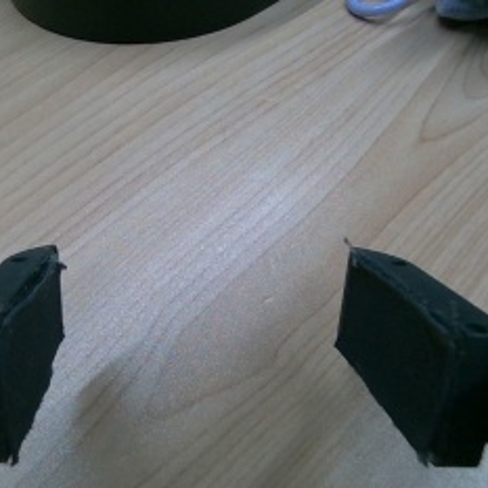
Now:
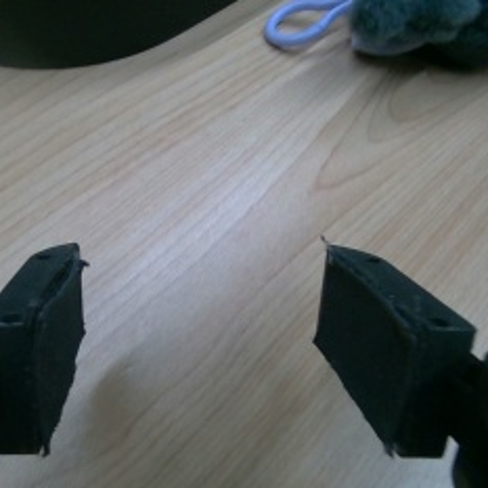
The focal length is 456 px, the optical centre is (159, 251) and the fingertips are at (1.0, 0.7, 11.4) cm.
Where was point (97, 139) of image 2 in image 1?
[201, 102]
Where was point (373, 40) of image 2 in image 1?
[458, 6]
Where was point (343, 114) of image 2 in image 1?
[437, 74]
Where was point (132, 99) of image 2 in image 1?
[229, 67]
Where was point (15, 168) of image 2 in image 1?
[127, 130]
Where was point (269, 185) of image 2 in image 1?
[375, 138]
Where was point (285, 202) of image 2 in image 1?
[393, 152]
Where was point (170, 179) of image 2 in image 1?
[276, 137]
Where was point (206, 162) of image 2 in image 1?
[309, 120]
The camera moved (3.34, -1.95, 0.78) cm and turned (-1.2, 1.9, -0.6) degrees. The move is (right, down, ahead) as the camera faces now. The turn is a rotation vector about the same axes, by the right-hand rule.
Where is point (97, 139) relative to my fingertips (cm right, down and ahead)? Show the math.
In image 1: (201, 102)
Lens distortion: small
Corrected for the turn = (201, 102) rotated by (1.2, -1.9, 0.6) degrees = (188, 92)
Disparity in x = 188 − 97 = 91 px
Pixels from centre = 188 − 159 = 29 px
Depth = (focal length × move right − pixels from centre × move ahead) / disparity = (456 × 3.34 − 29 × 0.78) / 91 = (1523.04 − 22.62) / 91 = 1500.42 / 91 = 16.5 cm
Right of the camera = (x − centre x) × depth / focal length = (97 − 159) × 16.5 / 456 = -2.2 cm
Down from the camera = (y − centre y) × depth / focal length = (139 − 251) × 16.5 / 456 = -4.1 cm
Offset = (right, down, depth) − fingertips = (-2.2, -4.1, 16.5) − (1.0, 0.7, 11.4) = (-3.2, -4.8, 5.1) cm
Between the fingers? no
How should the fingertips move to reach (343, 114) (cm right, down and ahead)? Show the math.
In image 1: (437, 74)
Lens distortion: small
Corrected for the turn = (437, 74) rotated by (1.2, -1.9, 0.6) degrees = (421, 69)
Disparity in x = 421 − 343 = 78 px
Pixels from centre = 421 − 159 = 262 px
Depth = (focal length × move right − pixels from centre × move ahead) / disparity = (456 × 3.34 − 262 × 0.78) / 78 = (1523.04 − 204.36) / 78 = 1318.68 / 78 = 16.9 cm
Right of the camera = (x − centre x) × depth / focal length = (343 − 159) × 16.9 / 456 = 6.8 cm
Down from the camera = (y − centre y) × depth / focal length = (114 − 251) × 16.9 / 456 = -5.1 cm
Offset = (right, down, depth) − fingertips = (6.8, -5.1, 16.9) − (1.0, 0.7, 11.4) = (5.8, -5.8, 5.5) cm
Between the fingers? no
